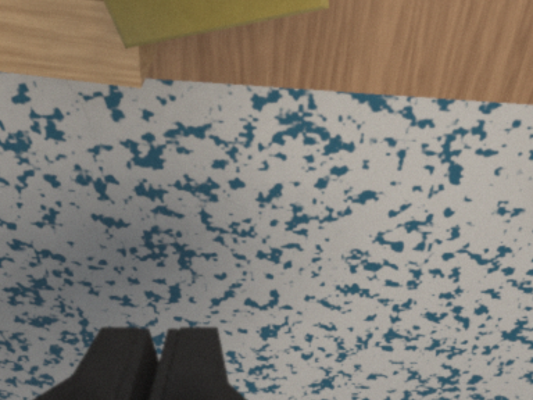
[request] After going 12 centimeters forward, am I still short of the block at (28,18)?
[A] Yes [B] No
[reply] [B]
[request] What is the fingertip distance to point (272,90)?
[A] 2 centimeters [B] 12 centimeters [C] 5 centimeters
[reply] [B]
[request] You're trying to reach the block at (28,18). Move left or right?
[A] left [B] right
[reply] [A]
